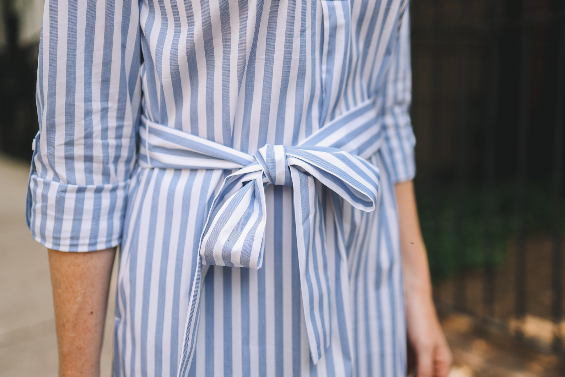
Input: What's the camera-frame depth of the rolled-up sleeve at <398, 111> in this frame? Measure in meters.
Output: Around 0.940 meters.
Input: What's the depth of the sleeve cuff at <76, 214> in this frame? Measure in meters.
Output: Around 0.731 meters.
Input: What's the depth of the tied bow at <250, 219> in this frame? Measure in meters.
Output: Around 0.712 meters.
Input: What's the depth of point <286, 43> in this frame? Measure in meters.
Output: Around 0.731 meters.
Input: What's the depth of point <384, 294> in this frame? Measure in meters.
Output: Around 0.852 meters.
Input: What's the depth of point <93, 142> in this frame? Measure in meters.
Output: Around 0.734 meters.
